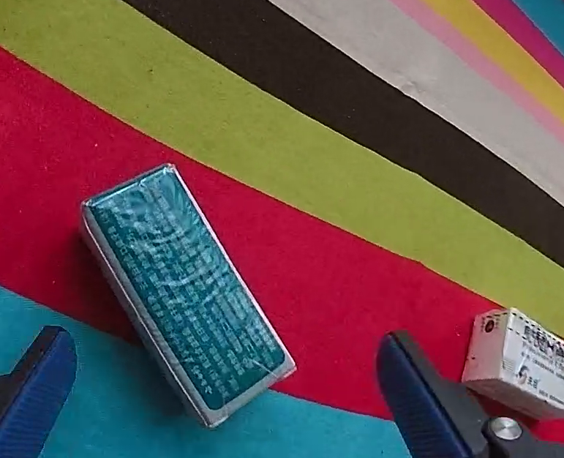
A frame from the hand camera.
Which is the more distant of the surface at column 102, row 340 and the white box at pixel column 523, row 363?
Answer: white box at pixel column 523, row 363
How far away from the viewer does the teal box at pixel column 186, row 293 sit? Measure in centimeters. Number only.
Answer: 11.8
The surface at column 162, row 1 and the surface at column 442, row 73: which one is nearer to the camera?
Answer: surface at column 162, row 1
